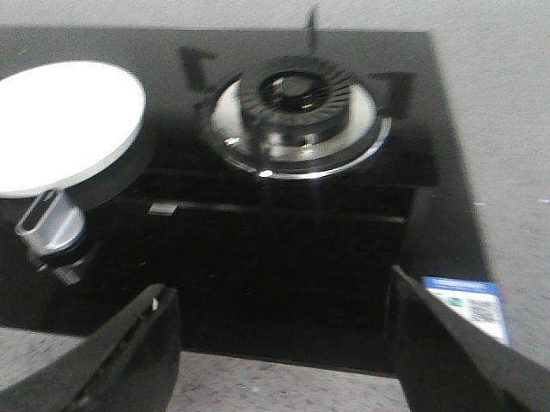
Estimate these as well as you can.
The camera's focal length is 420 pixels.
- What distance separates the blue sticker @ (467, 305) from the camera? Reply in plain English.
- Seen from the camera, the blue sticker @ (467, 305) lies at a depth of 281 mm.
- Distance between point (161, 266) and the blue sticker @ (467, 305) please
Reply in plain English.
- The distance from point (161, 266) to the blue sticker @ (467, 305) is 214 mm.
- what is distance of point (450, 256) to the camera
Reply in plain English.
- Along the camera's viewing axis, point (450, 256) is 307 mm out.
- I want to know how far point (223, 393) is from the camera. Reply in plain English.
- Point (223, 393) lies at roughly 260 mm from the camera.
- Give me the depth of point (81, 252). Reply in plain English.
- Point (81, 252) has a depth from the camera of 326 mm.
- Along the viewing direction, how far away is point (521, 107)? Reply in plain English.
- From the lens, point (521, 107) is about 420 mm away.
